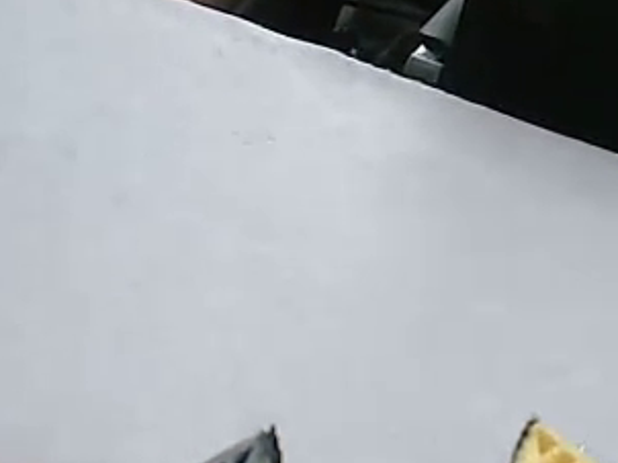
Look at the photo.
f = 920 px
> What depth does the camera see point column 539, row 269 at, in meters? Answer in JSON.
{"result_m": 0.374}
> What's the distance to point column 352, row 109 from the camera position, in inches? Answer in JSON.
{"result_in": 17.0}
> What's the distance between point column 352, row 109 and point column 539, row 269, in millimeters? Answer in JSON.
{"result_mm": 118}
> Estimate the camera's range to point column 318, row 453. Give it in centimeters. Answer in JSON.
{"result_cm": 28.5}
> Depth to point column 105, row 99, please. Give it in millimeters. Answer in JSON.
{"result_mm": 397}
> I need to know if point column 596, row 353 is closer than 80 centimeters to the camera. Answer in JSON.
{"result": true}
